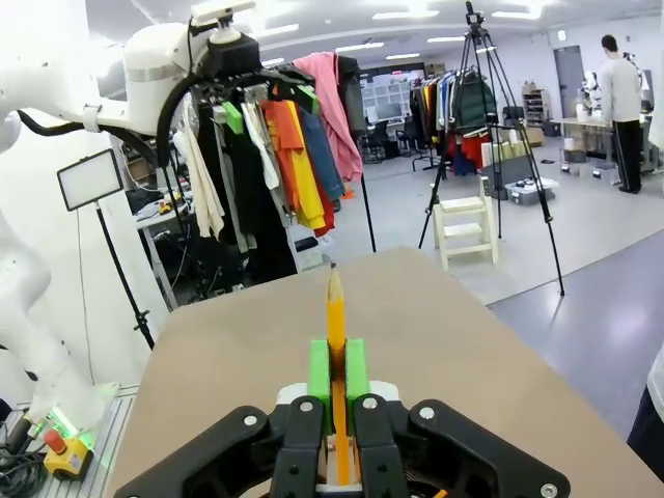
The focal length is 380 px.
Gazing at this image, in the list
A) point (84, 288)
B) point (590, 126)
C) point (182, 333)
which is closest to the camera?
point (182, 333)

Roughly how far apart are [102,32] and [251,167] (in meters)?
2.936

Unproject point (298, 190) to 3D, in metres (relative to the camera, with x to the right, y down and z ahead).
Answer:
(-0.163, -0.316, 1.757)

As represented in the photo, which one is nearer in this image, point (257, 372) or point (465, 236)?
point (257, 372)

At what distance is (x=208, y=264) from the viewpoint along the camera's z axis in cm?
301.5

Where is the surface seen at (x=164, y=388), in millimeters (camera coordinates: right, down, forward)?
(-279, 217, 555)

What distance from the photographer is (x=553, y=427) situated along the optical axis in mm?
336

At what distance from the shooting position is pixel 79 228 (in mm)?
1197

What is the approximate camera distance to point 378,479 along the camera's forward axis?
0.256 feet

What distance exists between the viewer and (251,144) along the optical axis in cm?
169.8

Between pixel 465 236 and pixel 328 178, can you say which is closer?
pixel 328 178

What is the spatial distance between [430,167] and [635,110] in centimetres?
332.8

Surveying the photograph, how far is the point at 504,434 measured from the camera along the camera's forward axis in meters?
0.353

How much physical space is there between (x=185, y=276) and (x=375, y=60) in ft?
14.787

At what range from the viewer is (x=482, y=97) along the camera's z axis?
122.70 inches

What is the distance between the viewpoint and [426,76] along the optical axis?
555.3 cm

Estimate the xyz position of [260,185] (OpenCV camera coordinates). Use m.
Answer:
(-0.347, -0.348, 1.778)

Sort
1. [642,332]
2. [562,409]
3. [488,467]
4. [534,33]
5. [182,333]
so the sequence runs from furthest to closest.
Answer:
[534,33], [642,332], [182,333], [562,409], [488,467]

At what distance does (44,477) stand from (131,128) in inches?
28.35

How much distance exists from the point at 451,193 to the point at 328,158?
9.583 feet

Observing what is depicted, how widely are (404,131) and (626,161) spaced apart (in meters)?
3.558

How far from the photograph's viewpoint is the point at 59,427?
23.75 inches

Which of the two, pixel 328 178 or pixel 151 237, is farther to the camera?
pixel 151 237
